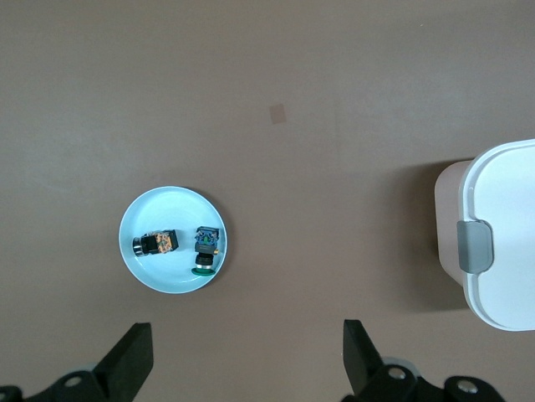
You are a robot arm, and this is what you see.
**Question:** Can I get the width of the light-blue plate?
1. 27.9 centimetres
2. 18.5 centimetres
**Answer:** 2. 18.5 centimetres

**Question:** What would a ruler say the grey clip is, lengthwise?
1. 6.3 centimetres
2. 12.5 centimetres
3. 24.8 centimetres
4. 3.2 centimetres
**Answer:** 1. 6.3 centimetres

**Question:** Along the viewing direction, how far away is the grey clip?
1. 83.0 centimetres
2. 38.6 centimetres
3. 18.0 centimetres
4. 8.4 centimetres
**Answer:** 2. 38.6 centimetres

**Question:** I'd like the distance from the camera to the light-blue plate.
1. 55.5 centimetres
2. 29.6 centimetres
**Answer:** 1. 55.5 centimetres

